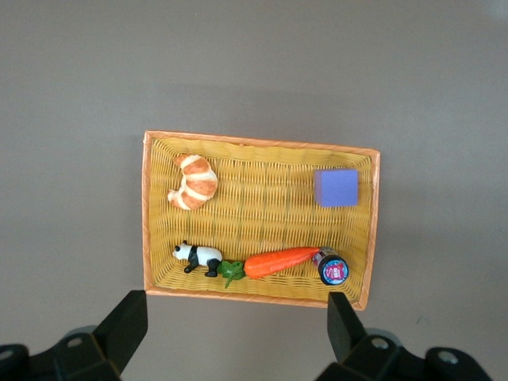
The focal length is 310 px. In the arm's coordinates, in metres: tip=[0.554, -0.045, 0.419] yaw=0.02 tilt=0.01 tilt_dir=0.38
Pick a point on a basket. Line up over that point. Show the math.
Basket: at (263, 209)
Where the gripper would land: (249, 208)
Gap right in the image: about 0.026 m
Gap up in the image: about -0.005 m
Image right, in the arm's axes = (cos(yaw), sin(yaw)) = (cos(0.02), sin(0.02)) = (1.000, 0.020)
Image up, in the arm's axes = (-sin(yaw), cos(yaw)) = (-0.020, 1.000)
Move = gap right * image right + gap up * image up = 0.026 * (1.000, 0.020) + (-0.005) * (-0.020, 1.000) = (0.026, -0.004) m
Target = tip + move = (0.554, -0.045) + (0.026, -0.004) = (0.580, -0.049) m
Distance to move = sqrt(0.026^2 + (-0.004)^2) = 0.026 m
Lined up already (within 0.02 m)? 0.026 >= 0.02, so no
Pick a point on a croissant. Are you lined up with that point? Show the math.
Croissant: at (198, 186)
Where the gripper would land: (249, 208)
Gap right in the image: about -0.085 m
Gap up in the image: about 0.045 m
Image right, in the arm's axes = (cos(yaw), sin(yaw)) = (cos(0.02), sin(0.02)) = (1.000, 0.020)
Image up, in the arm's axes = (-sin(yaw), cos(yaw)) = (-0.020, 1.000)
Move = gap right * image right + gap up * image up = -0.085 * (1.000, 0.020) + 0.045 * (-0.020, 1.000) = (-0.086, 0.043) m
Target = tip + move = (0.554, -0.045) + (-0.086, 0.043) = (0.468, -0.002) m
Distance to move = sqrt((-0.086)^2 + 0.043^2) = 0.096 m
Lined up (within 0.02 m)? 0.096 >= 0.02, so no
